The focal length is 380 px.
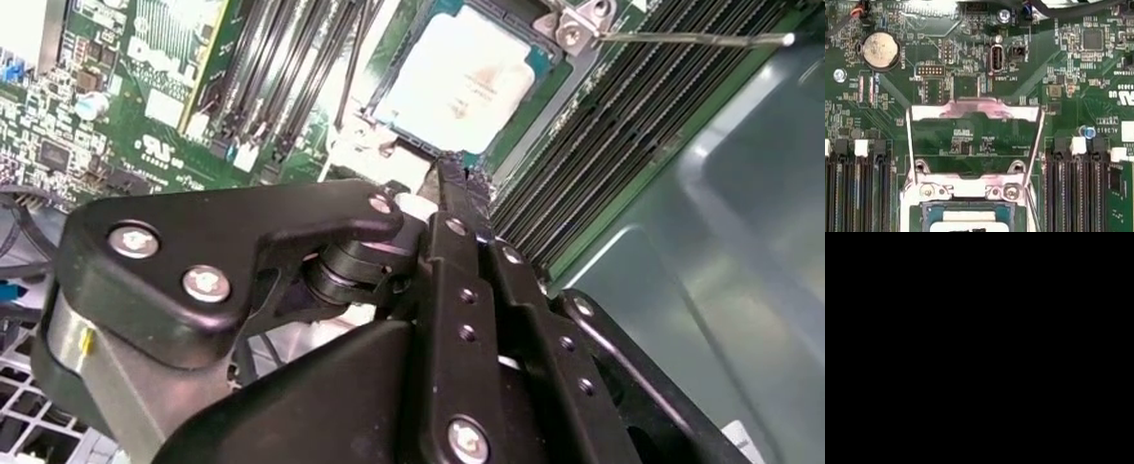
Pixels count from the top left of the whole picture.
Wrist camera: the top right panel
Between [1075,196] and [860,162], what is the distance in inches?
4.73

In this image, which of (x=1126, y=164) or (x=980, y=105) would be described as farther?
(x=980, y=105)

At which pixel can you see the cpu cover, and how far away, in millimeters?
(974, 111), 218 millimeters

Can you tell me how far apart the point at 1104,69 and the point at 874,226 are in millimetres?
159

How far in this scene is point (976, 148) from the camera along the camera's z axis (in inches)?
8.58

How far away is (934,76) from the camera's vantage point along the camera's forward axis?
21.7 cm

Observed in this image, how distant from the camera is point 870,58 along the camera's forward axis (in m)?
0.21

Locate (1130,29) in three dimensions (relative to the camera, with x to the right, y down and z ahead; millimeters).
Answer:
(89, -51, 227)

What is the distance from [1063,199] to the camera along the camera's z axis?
0.22m

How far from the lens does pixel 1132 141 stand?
226 mm

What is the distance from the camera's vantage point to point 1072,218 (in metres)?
0.22

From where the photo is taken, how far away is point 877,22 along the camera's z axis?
0.703 feet

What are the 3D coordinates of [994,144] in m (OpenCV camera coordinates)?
(0.008, 0.016, 0.219)

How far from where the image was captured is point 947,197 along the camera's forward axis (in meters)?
0.21

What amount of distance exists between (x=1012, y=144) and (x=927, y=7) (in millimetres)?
93

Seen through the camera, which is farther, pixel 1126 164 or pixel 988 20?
pixel 988 20

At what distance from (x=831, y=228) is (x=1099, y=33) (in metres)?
0.19
